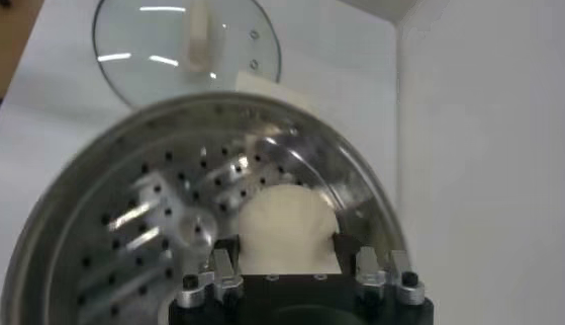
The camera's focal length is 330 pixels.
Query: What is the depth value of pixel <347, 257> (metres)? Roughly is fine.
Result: 0.21 m.
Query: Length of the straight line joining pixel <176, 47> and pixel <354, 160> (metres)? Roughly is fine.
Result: 0.35 m.
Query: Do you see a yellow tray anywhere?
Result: No.
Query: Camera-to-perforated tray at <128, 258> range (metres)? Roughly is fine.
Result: 0.28 m.
